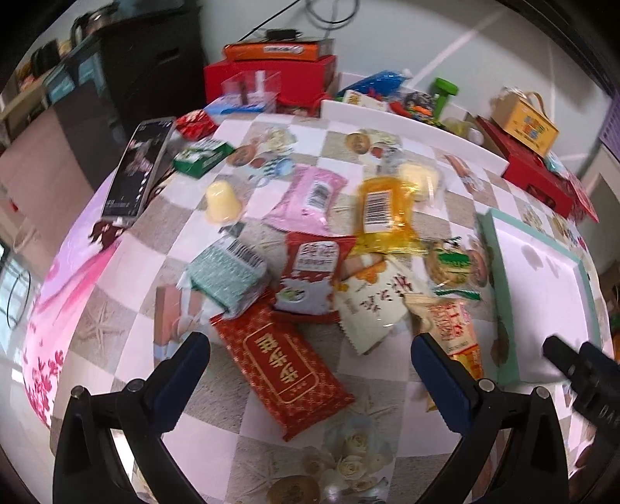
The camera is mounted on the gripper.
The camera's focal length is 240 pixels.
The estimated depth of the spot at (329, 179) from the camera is twenty-three centimetres.
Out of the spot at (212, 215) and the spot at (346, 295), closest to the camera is the spot at (346, 295).
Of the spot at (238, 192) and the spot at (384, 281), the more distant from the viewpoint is the spot at (238, 192).
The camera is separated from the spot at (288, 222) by twenty-one centimetres.
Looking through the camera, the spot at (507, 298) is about eighteen centimetres away.
